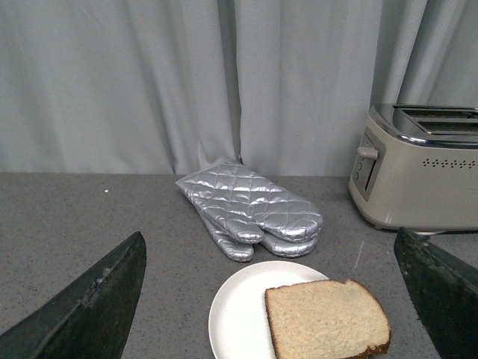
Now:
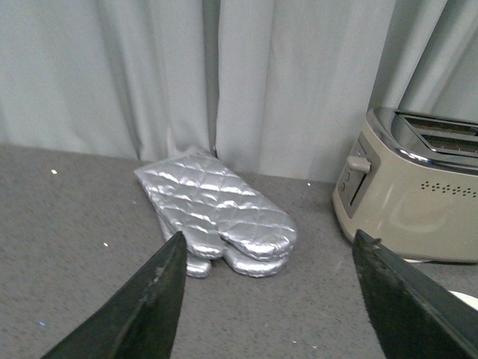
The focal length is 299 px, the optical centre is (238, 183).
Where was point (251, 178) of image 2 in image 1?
[274, 179]
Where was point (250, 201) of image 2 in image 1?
[278, 196]
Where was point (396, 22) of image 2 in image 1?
[385, 32]
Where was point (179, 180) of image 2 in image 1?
[214, 186]
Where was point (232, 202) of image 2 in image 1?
[263, 198]
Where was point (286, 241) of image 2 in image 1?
[314, 223]
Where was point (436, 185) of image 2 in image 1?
[435, 161]
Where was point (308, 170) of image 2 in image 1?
[324, 168]
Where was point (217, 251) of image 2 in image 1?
[259, 236]
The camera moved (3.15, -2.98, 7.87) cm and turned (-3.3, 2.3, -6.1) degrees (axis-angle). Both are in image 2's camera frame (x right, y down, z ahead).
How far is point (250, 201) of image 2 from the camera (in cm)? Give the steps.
Match in image 1: (278, 196)
Lens distortion: small
With the camera's turn undone = (278, 196) rotated by (3.3, -2.3, 6.1) degrees = (265, 182)
Shift in y = 182 - 201 = -19 px
Pixels from centre = 182 - 183 = -1 px
Depth = (focal length * move down - pixels from centre * move ahead) / shift = (299 * (-2.98) - (-1) * 7.87) / (-19) = (-891.02 - (-7.87)) / (-19) = -883.15 / (-19) = 46.5 cm
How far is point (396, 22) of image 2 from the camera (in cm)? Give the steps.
Match in image 1: (385, 32)
Lens distortion: small
With the camera's turn undone = (385, 32) rotated by (3.3, -2.3, 6.1) degrees = (391, 29)
Shift in y = 29 - 22 = 7 px, too small to triangulate
Depth: about 45.6 cm
